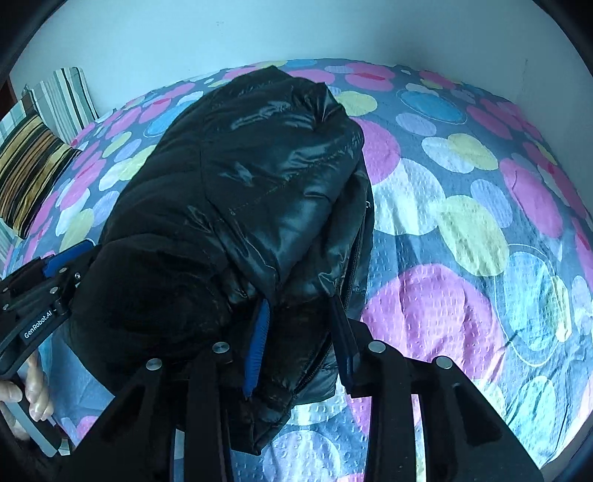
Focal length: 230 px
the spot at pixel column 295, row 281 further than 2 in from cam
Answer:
yes
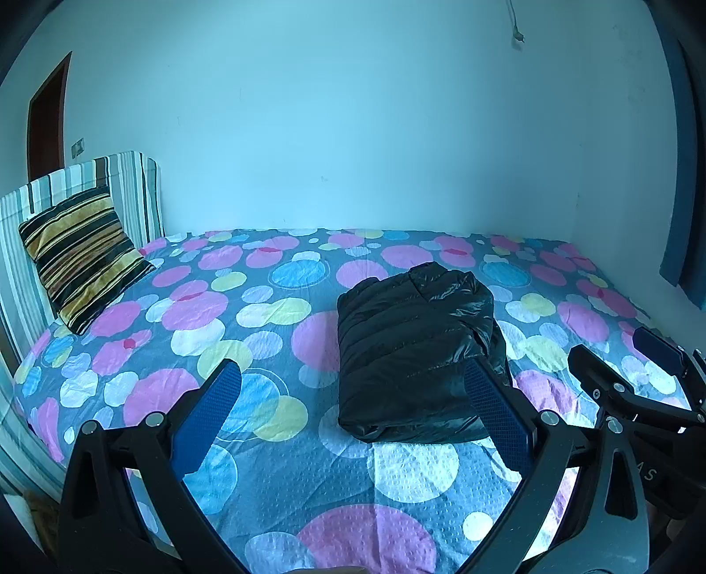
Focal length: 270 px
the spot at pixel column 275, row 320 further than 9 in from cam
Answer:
yes
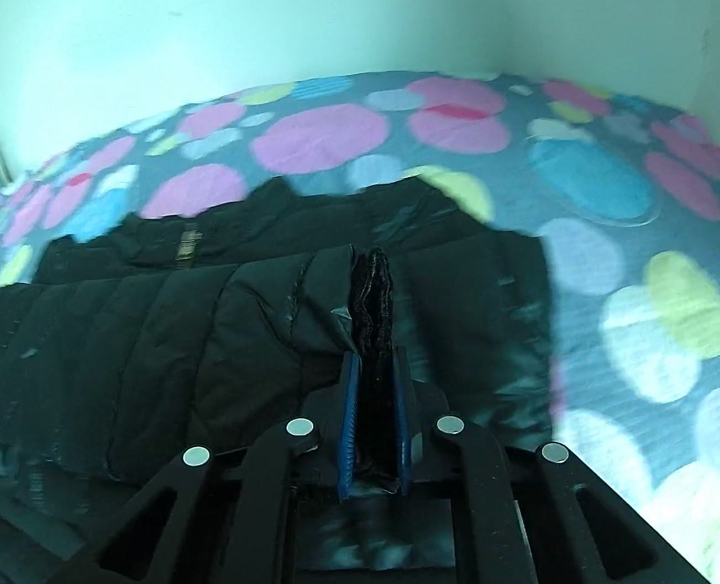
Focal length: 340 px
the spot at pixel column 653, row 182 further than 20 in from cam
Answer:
no
